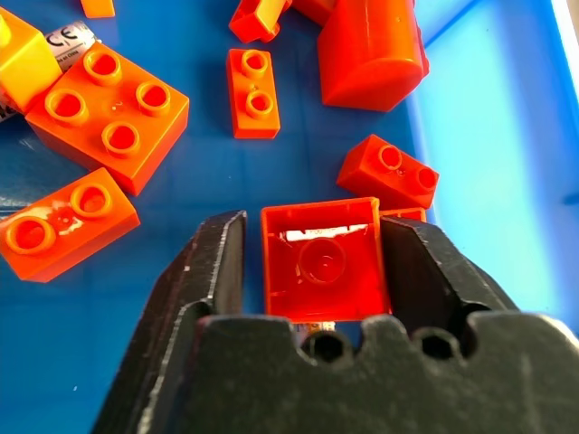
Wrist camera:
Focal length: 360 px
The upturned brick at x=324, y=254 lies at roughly 10.2 centimeters from the camera.
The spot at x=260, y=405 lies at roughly 4.7 centimeters from the camera.
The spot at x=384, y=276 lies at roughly 10.1 centimeters from the camera.
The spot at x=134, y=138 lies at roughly 9.6 centimeters from the camera.
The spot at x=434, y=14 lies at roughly 12.9 centimeters from the camera.
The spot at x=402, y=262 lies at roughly 9.5 centimeters from the camera.
